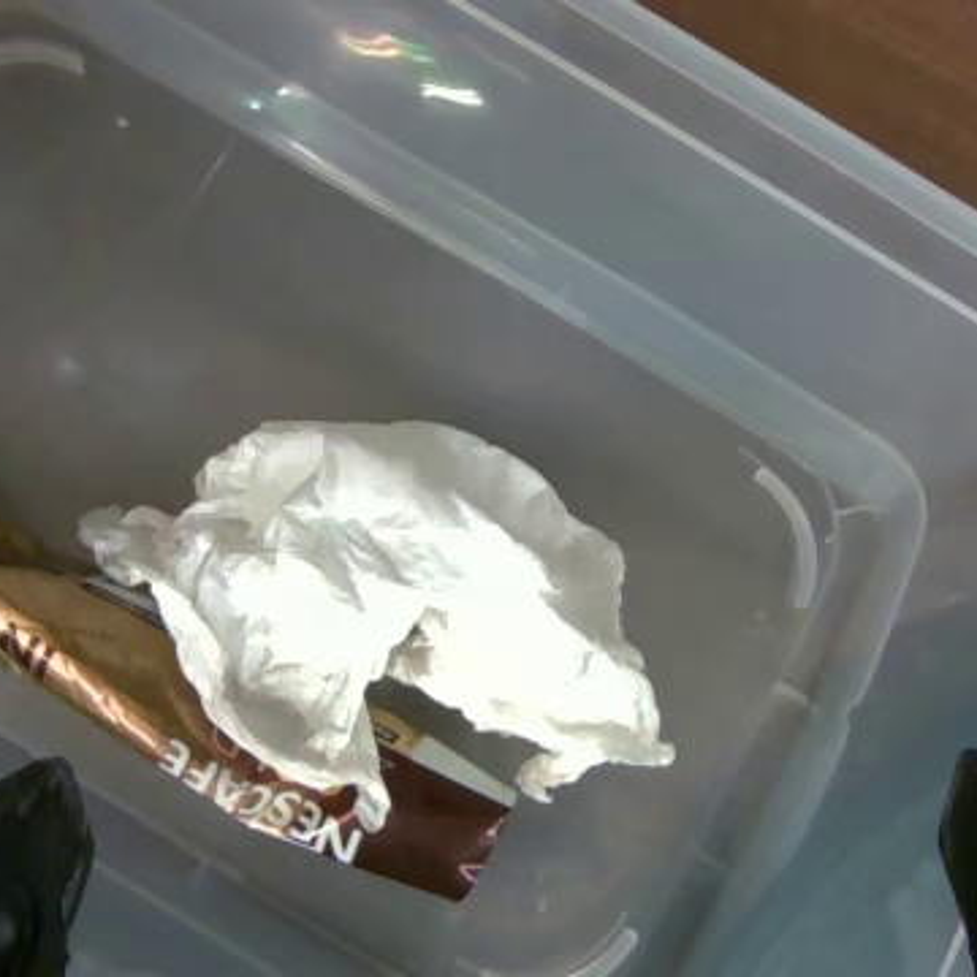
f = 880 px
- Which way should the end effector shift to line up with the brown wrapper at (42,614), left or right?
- left
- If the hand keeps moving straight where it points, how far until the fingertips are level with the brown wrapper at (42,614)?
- 8.5 cm
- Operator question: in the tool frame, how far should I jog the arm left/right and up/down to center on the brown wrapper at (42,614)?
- left: 10.2 cm / down: 3.4 cm
